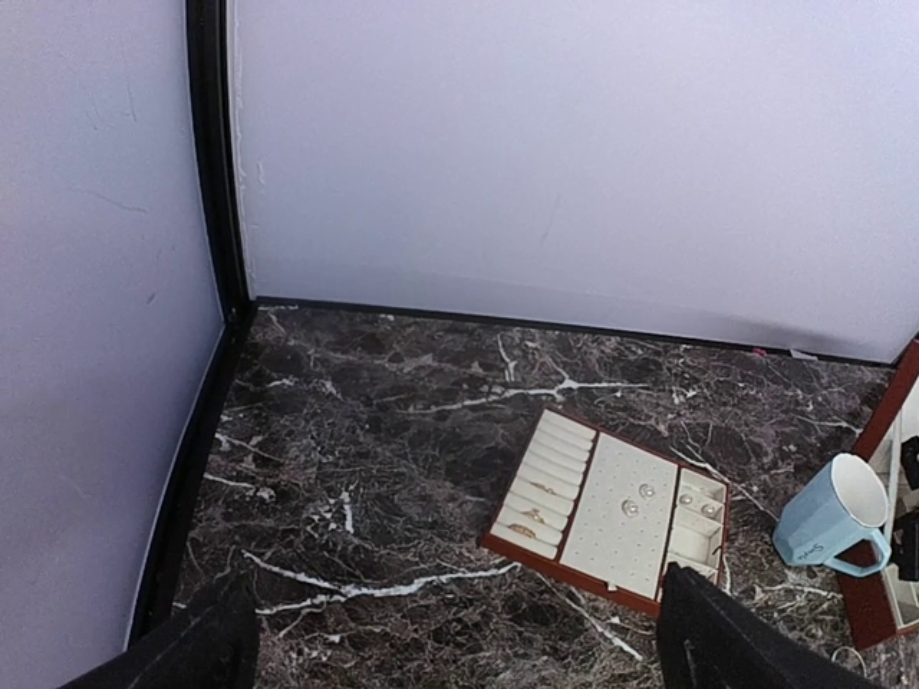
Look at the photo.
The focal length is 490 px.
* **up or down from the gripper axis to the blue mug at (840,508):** down
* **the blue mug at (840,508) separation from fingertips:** 41.1 cm
